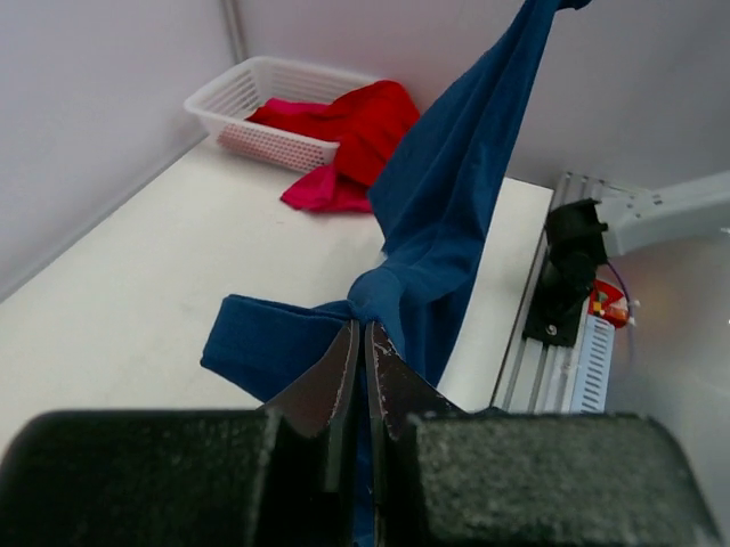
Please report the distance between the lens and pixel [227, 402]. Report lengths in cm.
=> 56.2 cm
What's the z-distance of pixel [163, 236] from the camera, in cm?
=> 75.8 cm
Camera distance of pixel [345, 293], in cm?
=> 67.0 cm
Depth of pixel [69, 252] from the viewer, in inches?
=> 28.9 in
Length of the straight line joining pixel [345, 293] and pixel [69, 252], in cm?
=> 47.1 cm
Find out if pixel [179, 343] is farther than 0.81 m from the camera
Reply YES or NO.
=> NO
